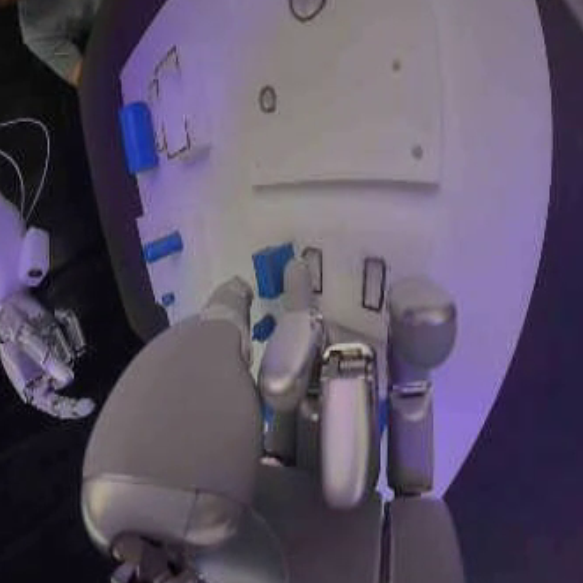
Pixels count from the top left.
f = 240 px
Q1. Which has the larger depth value, pixel [296, 240] or pixel [180, 217]?
A1. Pixel [180, 217]

Q2. Which has the larger depth value, pixel [323, 245] or pixel [317, 108]?
A2. Pixel [323, 245]

Q3. Which has the larger depth value, pixel [194, 155] or pixel [289, 169]?
A3. Pixel [194, 155]

